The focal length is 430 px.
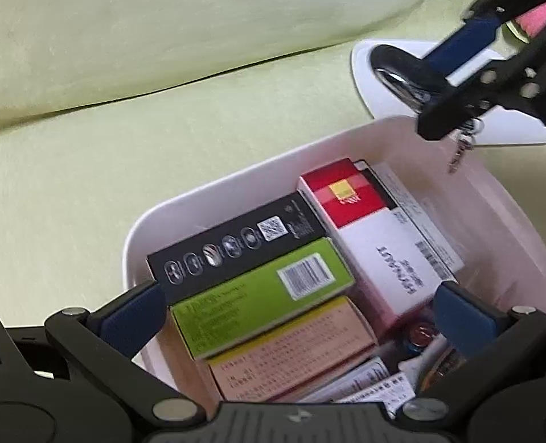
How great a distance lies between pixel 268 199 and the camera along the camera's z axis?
1.074 feet

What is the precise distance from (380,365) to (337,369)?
3.6cm

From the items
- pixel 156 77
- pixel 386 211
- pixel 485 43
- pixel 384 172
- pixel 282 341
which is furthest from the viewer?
pixel 156 77

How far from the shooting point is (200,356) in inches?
10.24

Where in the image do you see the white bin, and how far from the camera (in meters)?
(517, 224), 0.300 meters

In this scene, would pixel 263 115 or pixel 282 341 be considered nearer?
pixel 282 341

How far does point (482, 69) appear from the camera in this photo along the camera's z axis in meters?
0.162

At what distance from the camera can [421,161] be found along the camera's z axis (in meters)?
0.365

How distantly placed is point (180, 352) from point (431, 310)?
17.3cm

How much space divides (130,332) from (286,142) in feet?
1.318

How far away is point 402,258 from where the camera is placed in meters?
0.287

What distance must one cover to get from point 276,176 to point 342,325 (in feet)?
0.401

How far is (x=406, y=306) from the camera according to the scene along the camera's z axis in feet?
0.880

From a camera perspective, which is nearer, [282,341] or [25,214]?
[282,341]

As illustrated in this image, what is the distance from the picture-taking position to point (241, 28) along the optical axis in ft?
1.651

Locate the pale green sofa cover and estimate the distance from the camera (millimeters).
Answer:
(130, 13), 432 millimeters

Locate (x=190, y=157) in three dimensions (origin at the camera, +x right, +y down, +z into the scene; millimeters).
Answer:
(-97, -73, 487)

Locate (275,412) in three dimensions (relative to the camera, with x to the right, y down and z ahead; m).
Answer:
(0.000, 0.030, 0.063)

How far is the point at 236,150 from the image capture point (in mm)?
490
